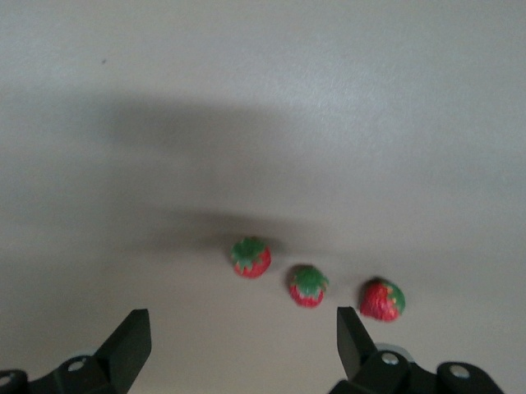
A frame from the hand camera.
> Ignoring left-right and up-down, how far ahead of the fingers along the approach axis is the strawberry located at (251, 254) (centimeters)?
8.4
